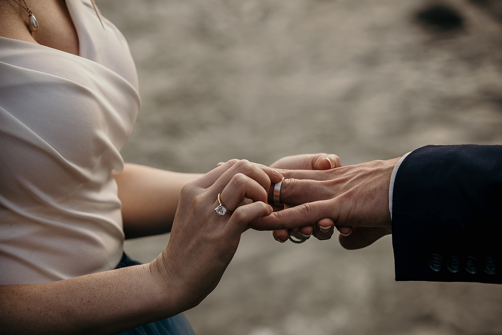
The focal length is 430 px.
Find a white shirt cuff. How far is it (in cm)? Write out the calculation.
Location: (392, 181)
Edge pixels: (390, 220), (410, 151)
Size in pixels = √((410 − 390)² + (220 − 151)²) = 72 px
True size ≈ 7.3 cm
Depth = focal length × true size / size in pixels = 430 × 7.3 / 72 = 43.6 cm
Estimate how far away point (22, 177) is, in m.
0.383
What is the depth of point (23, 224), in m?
0.398
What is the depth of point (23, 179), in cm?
38.4
